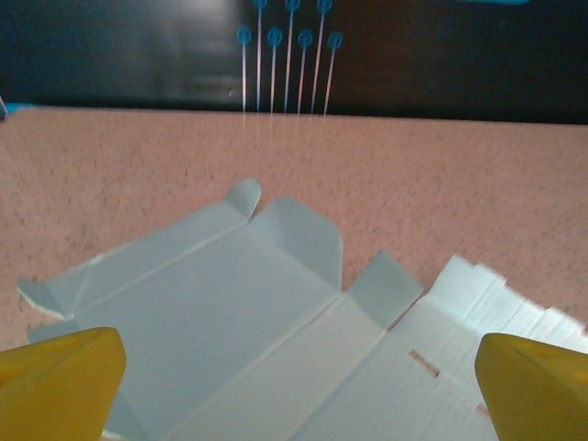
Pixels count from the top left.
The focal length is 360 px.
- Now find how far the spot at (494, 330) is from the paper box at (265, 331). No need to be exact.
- I get 15 centimetres.
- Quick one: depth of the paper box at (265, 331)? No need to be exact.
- Somewhere near 23 centimetres.
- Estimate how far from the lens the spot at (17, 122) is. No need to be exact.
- That's 39 centimetres.
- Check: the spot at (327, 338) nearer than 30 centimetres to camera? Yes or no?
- yes
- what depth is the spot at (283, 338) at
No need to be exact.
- Estimated at 23 centimetres.
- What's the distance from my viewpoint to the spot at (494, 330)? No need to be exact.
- That's 23 centimetres.
